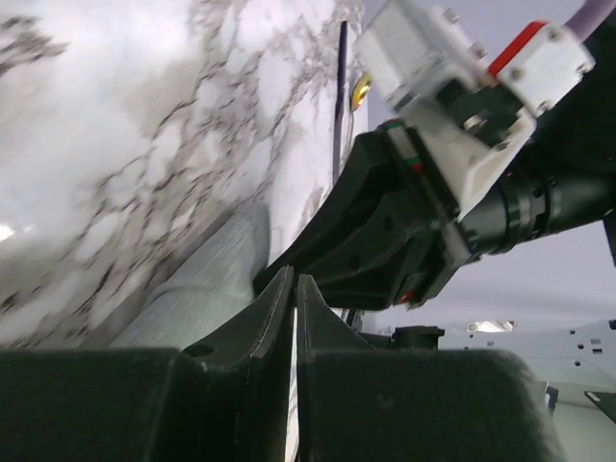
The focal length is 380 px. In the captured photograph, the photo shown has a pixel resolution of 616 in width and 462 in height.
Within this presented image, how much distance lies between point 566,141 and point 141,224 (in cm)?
19.2

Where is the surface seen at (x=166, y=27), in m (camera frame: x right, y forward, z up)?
(-0.062, 0.159, 0.089)

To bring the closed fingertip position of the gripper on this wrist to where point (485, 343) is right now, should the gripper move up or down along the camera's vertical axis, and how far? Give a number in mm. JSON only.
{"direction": "down", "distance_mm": 114}

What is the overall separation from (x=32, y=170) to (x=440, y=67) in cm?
12.4

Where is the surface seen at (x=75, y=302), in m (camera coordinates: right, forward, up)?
(-0.079, 0.126, -0.023)

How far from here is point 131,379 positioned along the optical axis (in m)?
0.032

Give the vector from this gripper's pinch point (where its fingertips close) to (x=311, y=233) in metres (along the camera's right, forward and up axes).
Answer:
(0.007, 0.061, 0.020)

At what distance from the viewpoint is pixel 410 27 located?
0.119 meters

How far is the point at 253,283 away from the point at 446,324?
2.527 ft

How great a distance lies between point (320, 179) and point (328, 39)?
14.8 cm

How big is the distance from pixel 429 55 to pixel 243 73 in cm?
14.4

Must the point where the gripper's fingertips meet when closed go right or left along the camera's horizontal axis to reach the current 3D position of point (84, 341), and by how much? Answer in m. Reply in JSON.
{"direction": "left", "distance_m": 0.073}

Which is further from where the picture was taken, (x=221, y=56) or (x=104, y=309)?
(x=221, y=56)

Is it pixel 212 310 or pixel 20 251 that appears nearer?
pixel 20 251

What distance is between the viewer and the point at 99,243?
0.440 ft

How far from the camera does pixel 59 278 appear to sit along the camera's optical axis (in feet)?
0.393

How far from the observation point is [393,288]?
0.206m

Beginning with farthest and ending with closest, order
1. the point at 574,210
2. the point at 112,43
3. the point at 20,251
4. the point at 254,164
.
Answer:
the point at 254,164 → the point at 574,210 → the point at 112,43 → the point at 20,251

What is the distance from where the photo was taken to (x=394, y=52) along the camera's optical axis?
122 mm

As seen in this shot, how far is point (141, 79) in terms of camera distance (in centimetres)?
14.8

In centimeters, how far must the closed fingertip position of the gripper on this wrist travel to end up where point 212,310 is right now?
6.4

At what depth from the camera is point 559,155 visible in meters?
0.180

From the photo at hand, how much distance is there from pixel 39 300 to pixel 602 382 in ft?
1.578

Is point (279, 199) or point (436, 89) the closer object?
point (436, 89)

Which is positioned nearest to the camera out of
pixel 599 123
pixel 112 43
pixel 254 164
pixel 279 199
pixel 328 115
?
pixel 112 43

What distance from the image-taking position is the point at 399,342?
0.545 meters

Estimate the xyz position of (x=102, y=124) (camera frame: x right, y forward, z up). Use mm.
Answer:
(-73, 132, 39)
